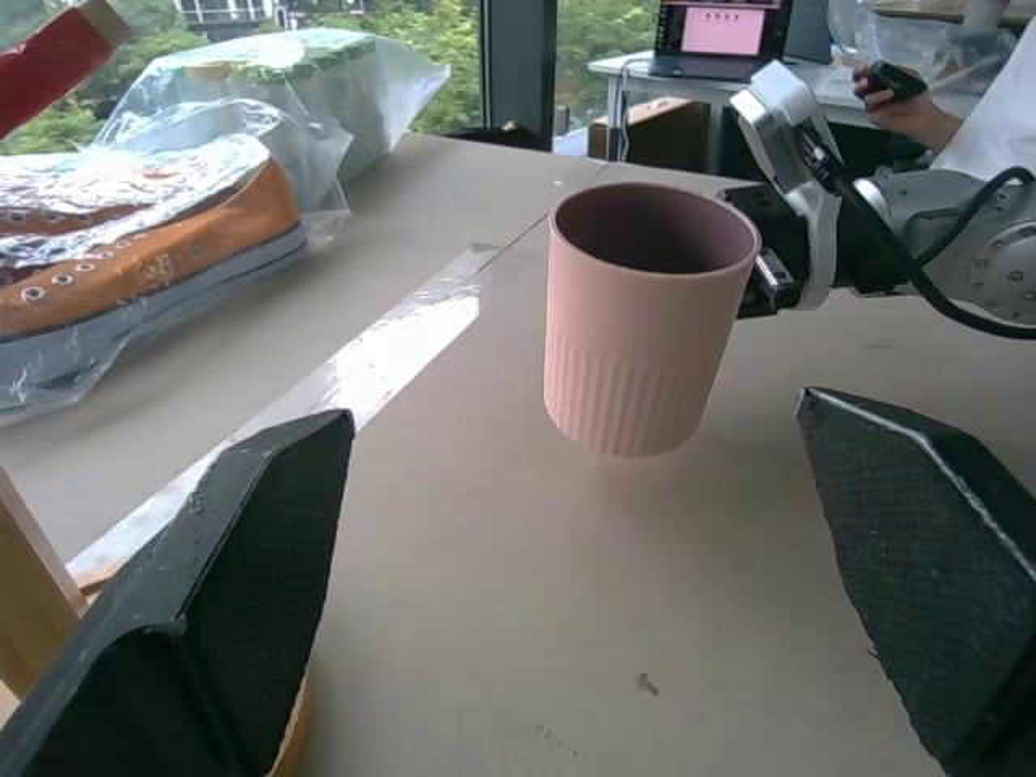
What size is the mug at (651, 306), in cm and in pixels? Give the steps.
Real size: about 12.3 cm
Edge pixels: (646, 455), (656, 185)
Size in the image = sqrt((656 - 646)^2 + (455 - 185)^2) = 270 px
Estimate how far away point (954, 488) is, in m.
0.067
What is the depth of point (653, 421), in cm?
27.0
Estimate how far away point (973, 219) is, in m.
0.291
